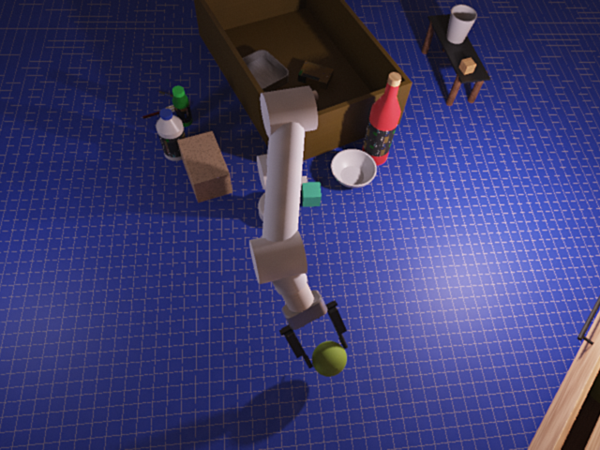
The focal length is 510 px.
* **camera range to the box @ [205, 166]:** 1.3m
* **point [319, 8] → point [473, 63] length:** 0.6m
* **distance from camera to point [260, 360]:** 1.1m
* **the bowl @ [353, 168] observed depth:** 1.4m
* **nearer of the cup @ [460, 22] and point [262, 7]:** the cup @ [460, 22]
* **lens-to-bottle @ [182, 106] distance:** 1.4m
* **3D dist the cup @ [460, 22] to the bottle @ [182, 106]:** 0.8m
